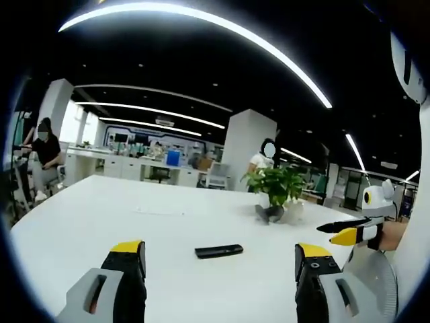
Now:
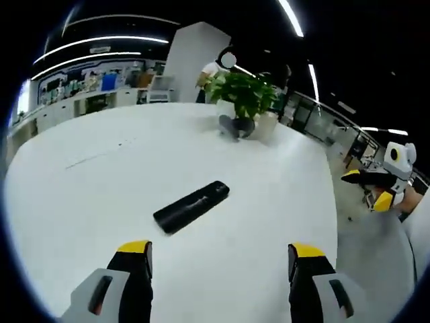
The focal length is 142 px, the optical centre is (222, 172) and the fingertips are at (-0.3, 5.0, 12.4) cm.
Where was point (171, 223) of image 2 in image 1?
[203, 255]
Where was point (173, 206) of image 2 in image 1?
[207, 249]
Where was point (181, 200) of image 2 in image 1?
[212, 247]
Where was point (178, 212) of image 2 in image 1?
[208, 252]
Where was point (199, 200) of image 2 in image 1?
[222, 250]
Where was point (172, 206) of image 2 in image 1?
[207, 248]
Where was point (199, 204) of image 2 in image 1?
[221, 252]
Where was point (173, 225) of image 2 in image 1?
[204, 256]
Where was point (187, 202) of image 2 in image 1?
[215, 249]
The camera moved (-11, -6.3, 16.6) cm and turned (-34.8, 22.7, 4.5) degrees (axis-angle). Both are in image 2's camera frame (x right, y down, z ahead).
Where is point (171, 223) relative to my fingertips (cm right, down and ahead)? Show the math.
Match in image 1: (203, 255)
Lens distortion: too large to triangulate
Depth by eye ≈ 18.4 cm
Right of the camera ≈ -7.2 cm
Down from the camera ≈ 7.1 cm
From the fingertips = (right, down, depth) − fingertips = (-7.2, 7.1, 18.4) − (-0.3, 5.0, 12.4) = (-6.9, 2.1, 6.0) cm
Between the fingers? no
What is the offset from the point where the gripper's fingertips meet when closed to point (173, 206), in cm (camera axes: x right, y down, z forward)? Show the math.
Match in image 1: (207, 249)
Lens distortion: too large to triangulate
Depth by eye ≈ 20.7 cm
Right of the camera ≈ -7.5 cm
Down from the camera ≈ 5.2 cm
From the fingertips = (right, down, depth) − fingertips = (-7.5, 5.2, 20.7) − (-0.3, 5.0, 12.4) = (-7.2, 0.2, 8.3) cm
Between the fingers? no
